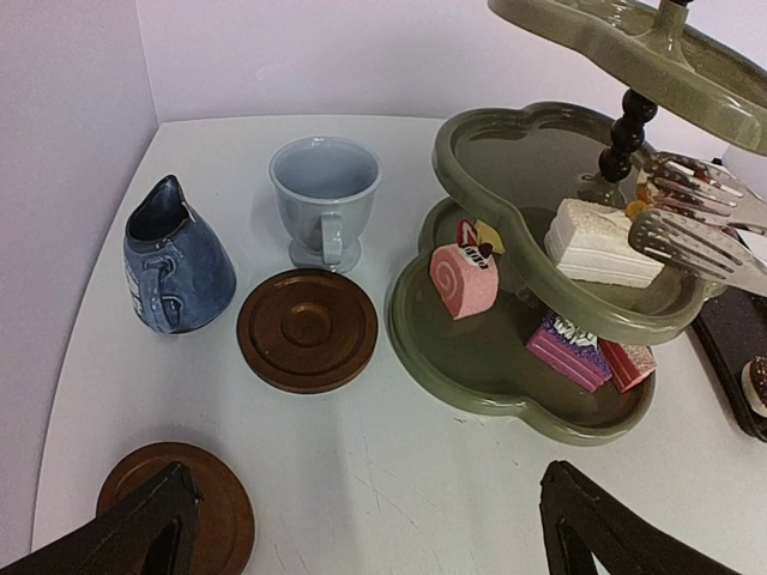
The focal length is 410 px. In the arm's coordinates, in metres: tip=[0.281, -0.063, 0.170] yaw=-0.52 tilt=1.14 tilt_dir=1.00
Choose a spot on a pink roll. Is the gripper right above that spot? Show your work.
Pink roll: pixel (464, 274)
Going straight down, the gripper lands at: (341, 536)
Error right in the picture ≈ 0.086 m
Error up in the picture ≈ 0.184 m
Picture right, in the arm's axes = (cos(yaw), sin(yaw)) = (cos(-0.52), sin(-0.52)) = (0.868, -0.497)
Picture up, in the arm's axes = (-sin(yaw), cos(yaw)) = (0.497, 0.868)
Move = error right × picture right + error up × picture up = 0.086 × (0.868, -0.497) + 0.184 × (0.497, 0.868) = (0.166, 0.117) m
Goal = tip + move = (0.281, -0.063) + (0.166, 0.117) = (0.447, 0.054) m
Length of the move = √(0.166² + 0.117²) = 0.203 m
Lined up (within 0.02 m)? 0.203 ≥ 0.02, so no
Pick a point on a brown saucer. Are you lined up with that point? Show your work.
Brown saucer: pixel (307, 324)
Going straight down, the gripper lands at: (341, 536)
Error right in the picture ≈ -0.032 m
Error up in the picture ≈ 0.157 m
Picture right, in the arm's axes = (cos(yaw), sin(yaw)) = (cos(-0.52), sin(-0.52)) = (0.868, -0.497)
Picture up, in the arm's axes = (-sin(yaw), cos(yaw)) = (0.497, 0.868)
Move = error right × picture right + error up × picture up = -0.032 × (0.868, -0.497) + 0.157 × (0.497, 0.868) = (0.050, 0.152) m
Goal = tip + move = (0.281, -0.063) + (0.050, 0.152) = (0.331, 0.089) m
Length of the move = √(0.050² + 0.152²) = 0.160 m
Lined up (within 0.02 m)? 0.160 ≥ 0.02, so no
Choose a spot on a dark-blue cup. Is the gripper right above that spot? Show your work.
Dark-blue cup: pixel (182, 282)
Going straight down, the gripper lands at: (341, 536)
Error right in the picture ≈ -0.123 m
Error up in the picture ≈ 0.155 m
Picture right, in the arm's axes = (cos(yaw), sin(yaw)) = (cos(-0.52), sin(-0.52)) = (0.868, -0.497)
Picture up, in the arm's axes = (-sin(yaw), cos(yaw)) = (0.497, 0.868)
Move = error right × picture right + error up × picture up = -0.123 × (0.868, -0.497) + 0.155 × (0.497, 0.868) = (-0.030, 0.196) m
Goal = tip + move = (0.281, -0.063) + (-0.030, 0.196) = (0.251, 0.133) m
Length of the move = √((-0.030)² + 0.196²) = 0.198 m
Lined up (within 0.02 m)? 0.198 ≥ 0.02, so no
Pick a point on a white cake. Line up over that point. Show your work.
White cake: pixel (587, 238)
Going straight down, the gripper lands at: (341, 536)
Error right in the picture ≈ 0.109 m
Error up in the picture ≈ 0.113 m
Picture right, in the arm's axes = (cos(yaw), sin(yaw)) = (cos(-0.52), sin(-0.52)) = (0.868, -0.497)
Picture up, in the arm's axes = (-sin(yaw), cos(yaw)) = (0.497, 0.868)
Move = error right × picture right + error up × picture up = 0.109 × (0.868, -0.497) + 0.113 × (0.497, 0.868) = (0.151, 0.044) m
Goal = tip + move = (0.281, -0.063) + (0.151, 0.044) = (0.432, -0.019) m
Length of the move = √(0.151² + 0.044²) = 0.157 m
Lined up before moving (within 0.02 m)? 0.157 ≥ 0.02, so no
